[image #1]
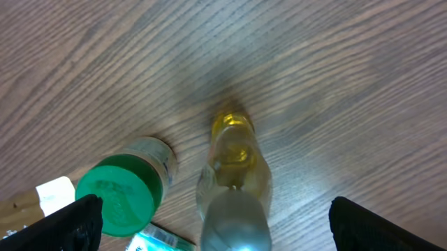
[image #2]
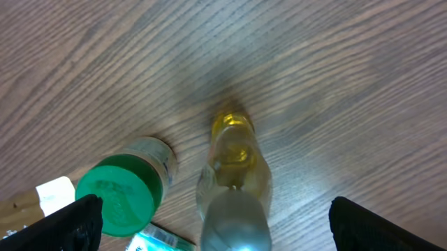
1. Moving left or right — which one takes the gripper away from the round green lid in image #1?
right
